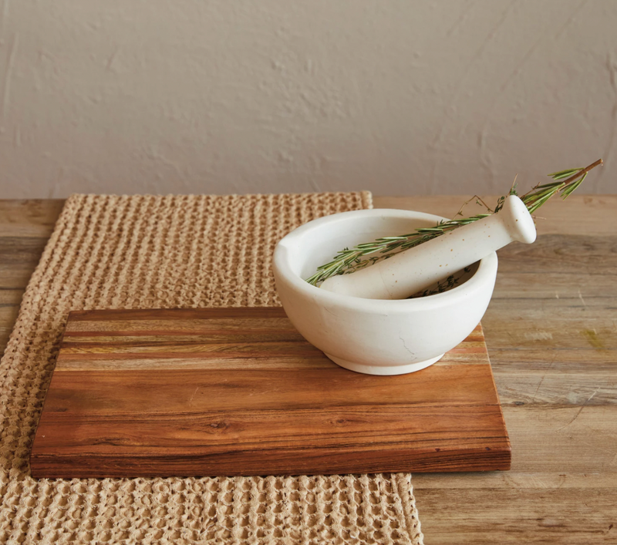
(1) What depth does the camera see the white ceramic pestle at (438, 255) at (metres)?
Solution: 0.716 m
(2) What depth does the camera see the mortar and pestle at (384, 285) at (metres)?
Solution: 0.734 m
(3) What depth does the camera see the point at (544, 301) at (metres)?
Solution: 0.866 m
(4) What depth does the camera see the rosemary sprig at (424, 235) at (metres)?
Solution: 0.757 m
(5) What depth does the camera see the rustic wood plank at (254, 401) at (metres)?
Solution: 0.714 m
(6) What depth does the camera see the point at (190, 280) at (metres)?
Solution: 0.891 m
